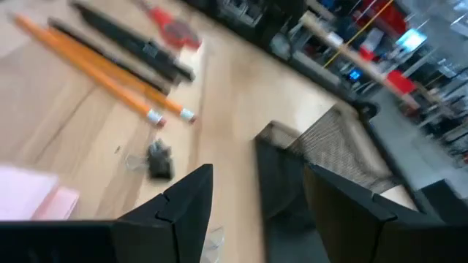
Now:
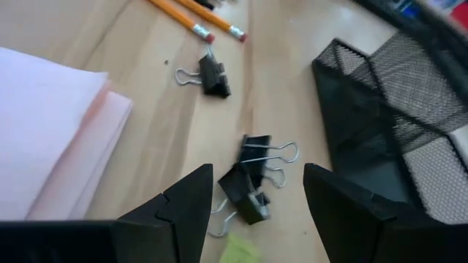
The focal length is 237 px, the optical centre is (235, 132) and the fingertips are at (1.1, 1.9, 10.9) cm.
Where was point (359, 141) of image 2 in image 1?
[292, 210]
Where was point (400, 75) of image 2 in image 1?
[324, 147]
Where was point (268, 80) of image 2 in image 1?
[212, 158]
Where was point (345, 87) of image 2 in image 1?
[281, 161]
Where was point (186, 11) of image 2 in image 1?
[143, 98]
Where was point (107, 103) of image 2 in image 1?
[54, 201]
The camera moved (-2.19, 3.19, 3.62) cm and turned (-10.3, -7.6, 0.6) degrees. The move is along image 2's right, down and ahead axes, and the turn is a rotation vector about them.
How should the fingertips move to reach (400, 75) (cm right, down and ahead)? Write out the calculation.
Match in image 1: (324, 147)
Lens distortion: small
With the camera's turn undone = (324, 147) rotated by (10.3, 7.6, -0.6) degrees = (363, 103)
Parallax in x = 363 - 400 = -37 px
Pixels from centre = 363 - 235 = 128 px
Depth = (focal length * move right - pixels from centre * move ahead) / parallax = (237 * (-2.19) - 128 * 3.62) / (-37) = (-519.03 - 463.36) / (-37) = -982.39 / (-37) = 26.6 cm
Right of the camera: about 18.9 cm
Down from the camera: about -6.4 cm
Offset = (right, down, depth) - fingertips = (18.9, -6.4, 26.6) - (1.1, 1.9, 10.9) = (17.8, -8.3, 15.7) cm
Between the fingers? no
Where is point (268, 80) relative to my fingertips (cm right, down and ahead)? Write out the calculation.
Match in image 1: (212, 158)
Lens distortion: small
With the camera's turn undone = (212, 158) rotated by (10.3, 7.6, -0.6) degrees = (244, 115)
Parallax in y = 115 - 80 = 35 px
Pixels from centre = 115 - 132 = -17 px
Depth = (focal length * move down - pixels from centre * move ahead) / parallax = (237 * 3.19 - (-17) * 3.62) / 35 = (756.03 - (-61.54)) / 35 = 817.57 / 35 = 23.4 cm
Right of the camera = (x - centre x) * depth / focal length = (268 - 235) * 23.4 / 237 = 3.3 cm
Down from the camera = (y - centre y) * depth / focal length = (80 - 132) * 23.4 / 237 = -5.1 cm
Offset = (right, down, depth) - fingertips = (3.3, -5.1, 23.4) - (1.1, 1.9, 10.9) = (2.2, -7.0, 12.5) cm
Between the fingers? no
